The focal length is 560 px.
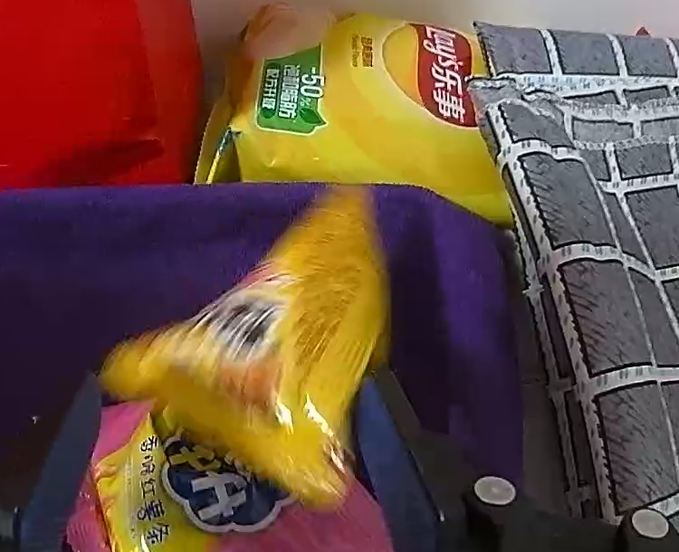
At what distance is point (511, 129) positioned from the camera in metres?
0.194

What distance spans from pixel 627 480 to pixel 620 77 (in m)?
0.185

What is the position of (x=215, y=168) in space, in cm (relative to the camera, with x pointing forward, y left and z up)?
(21.8, 4.9, 4.3)

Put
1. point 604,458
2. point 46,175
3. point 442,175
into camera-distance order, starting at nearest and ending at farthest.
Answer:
point 604,458 < point 46,175 < point 442,175

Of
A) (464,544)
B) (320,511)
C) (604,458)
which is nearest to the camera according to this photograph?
(464,544)

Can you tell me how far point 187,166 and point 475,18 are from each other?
18.8 centimetres

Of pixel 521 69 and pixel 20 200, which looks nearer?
pixel 20 200

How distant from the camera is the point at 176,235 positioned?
0.700ft

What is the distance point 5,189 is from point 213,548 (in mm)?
170

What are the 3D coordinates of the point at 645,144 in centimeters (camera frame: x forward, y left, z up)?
(22.4, -14.4, 5.6)

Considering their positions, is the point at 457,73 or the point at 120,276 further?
the point at 457,73

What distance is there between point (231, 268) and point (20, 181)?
0.095m

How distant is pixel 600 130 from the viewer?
0.228m

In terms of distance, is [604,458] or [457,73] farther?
[457,73]

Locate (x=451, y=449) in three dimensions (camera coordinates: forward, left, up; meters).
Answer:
(0.092, -0.020, -0.030)

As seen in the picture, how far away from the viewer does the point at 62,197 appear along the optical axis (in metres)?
0.200

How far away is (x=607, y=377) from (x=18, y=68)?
21.3 cm

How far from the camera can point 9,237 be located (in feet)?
0.680

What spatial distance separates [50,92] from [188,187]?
65mm

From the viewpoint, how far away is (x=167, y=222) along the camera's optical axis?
210mm

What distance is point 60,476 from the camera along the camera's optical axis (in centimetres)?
8.3

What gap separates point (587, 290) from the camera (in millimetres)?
167

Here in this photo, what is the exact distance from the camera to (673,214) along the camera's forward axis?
0.223 metres
